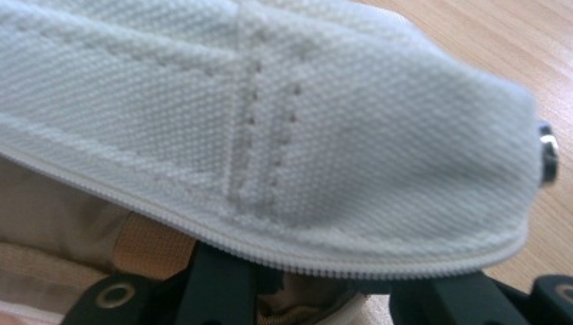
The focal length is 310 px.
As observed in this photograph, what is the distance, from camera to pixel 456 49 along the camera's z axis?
15.3 centimetres

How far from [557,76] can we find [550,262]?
9.0 centimetres

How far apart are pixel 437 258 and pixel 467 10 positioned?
161 mm

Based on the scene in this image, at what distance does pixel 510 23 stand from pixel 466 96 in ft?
0.515

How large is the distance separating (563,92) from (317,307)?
0.147 meters

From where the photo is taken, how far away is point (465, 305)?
5.1 cm

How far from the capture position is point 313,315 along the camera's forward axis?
9.4 centimetres

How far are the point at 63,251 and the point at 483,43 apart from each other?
20.2cm

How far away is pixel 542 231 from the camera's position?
0.382 ft

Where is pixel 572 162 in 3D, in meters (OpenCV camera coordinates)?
(0.117, 0.000, 0.128)

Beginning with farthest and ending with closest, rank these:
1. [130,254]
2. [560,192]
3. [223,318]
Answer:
[560,192] > [130,254] > [223,318]

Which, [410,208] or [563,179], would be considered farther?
[563,179]

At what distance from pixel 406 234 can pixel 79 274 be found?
0.103 meters

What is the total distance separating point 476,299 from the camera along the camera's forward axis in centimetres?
5.2

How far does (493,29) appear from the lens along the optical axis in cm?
16.0

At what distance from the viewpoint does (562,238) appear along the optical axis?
11.5cm

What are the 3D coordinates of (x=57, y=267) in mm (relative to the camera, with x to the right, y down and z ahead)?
(-76, 35, 100)

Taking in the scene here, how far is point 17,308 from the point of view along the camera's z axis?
0.317 feet

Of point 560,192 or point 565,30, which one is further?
point 565,30

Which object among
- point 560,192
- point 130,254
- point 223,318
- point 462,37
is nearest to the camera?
point 223,318

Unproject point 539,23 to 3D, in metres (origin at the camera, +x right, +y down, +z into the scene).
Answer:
(0.130, -0.071, 0.162)

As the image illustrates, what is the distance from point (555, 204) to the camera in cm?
12.1

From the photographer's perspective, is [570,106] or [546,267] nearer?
[546,267]
